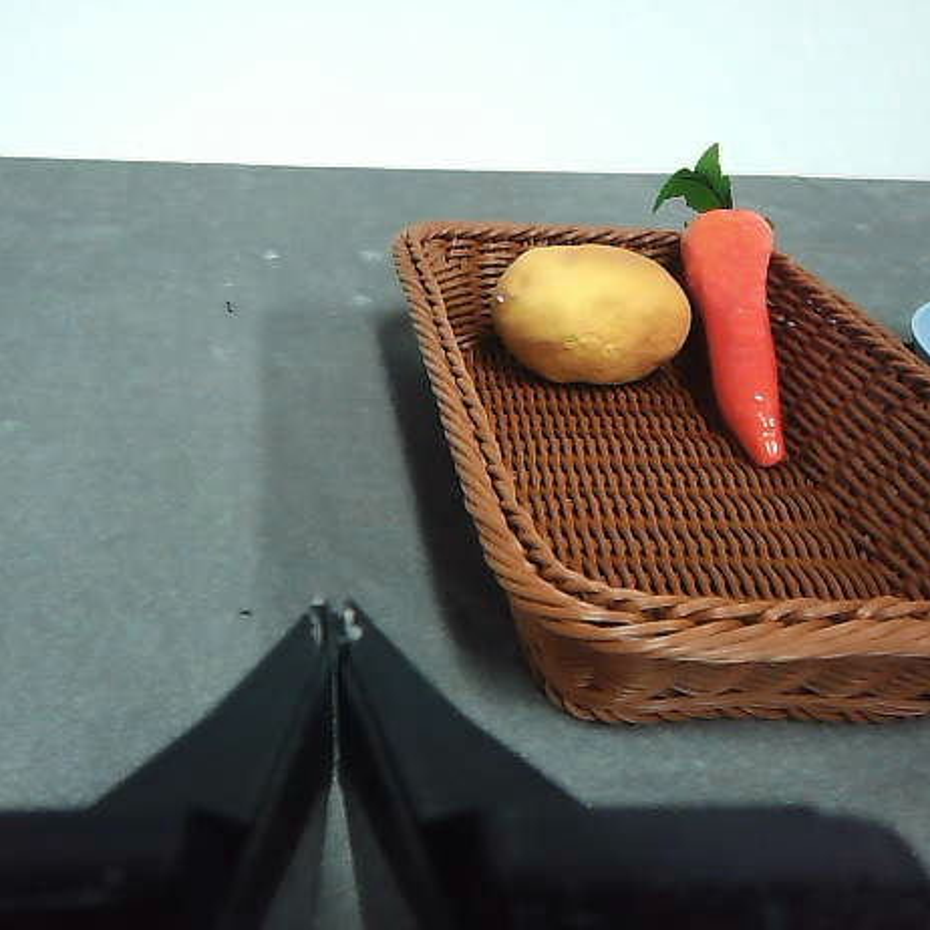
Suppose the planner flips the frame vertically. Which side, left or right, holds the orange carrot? right
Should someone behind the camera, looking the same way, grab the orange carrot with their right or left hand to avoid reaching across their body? right
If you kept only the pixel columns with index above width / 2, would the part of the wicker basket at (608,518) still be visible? yes
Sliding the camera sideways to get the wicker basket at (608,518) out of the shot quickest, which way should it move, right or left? left
